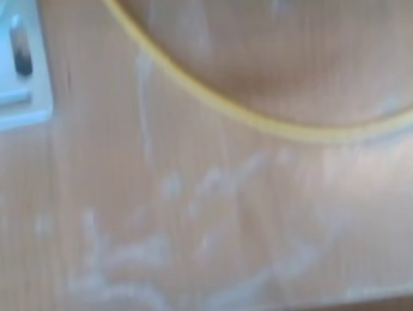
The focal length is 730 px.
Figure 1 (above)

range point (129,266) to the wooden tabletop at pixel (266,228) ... 0.071m
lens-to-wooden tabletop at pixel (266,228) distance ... 0.361m
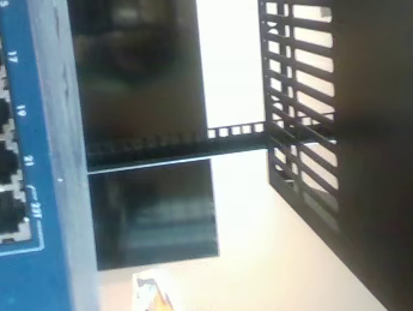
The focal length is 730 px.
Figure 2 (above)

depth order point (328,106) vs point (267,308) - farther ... Point (267,308)
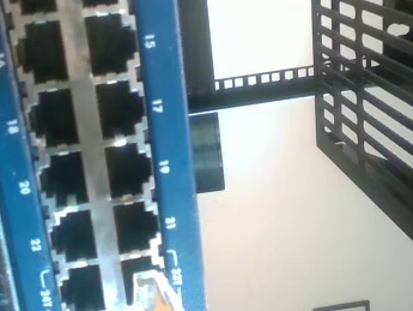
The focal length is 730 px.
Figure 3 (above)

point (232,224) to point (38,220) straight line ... 2.918m
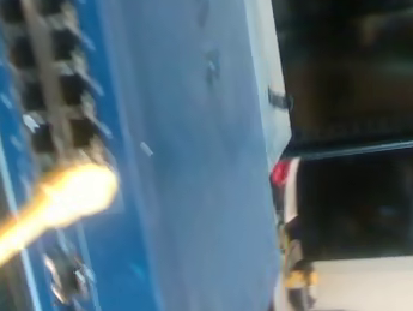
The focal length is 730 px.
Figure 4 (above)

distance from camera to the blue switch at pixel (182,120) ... 0.279m
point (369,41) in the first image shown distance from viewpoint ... 0.364m
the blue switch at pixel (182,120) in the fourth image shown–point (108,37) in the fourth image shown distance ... 0.068m
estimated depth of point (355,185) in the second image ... 0.426m
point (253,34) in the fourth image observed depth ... 0.433m
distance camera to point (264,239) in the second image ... 2.990m
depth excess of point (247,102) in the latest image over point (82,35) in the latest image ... 0.179m
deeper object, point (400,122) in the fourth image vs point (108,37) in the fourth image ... Point (400,122) in the fourth image
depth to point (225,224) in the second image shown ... 2.934m
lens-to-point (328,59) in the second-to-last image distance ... 0.569m
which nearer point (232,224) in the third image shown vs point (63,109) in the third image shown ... Point (63,109) in the third image shown
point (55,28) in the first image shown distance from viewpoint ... 0.372m
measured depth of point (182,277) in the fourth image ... 0.260m
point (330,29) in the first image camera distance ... 0.366m
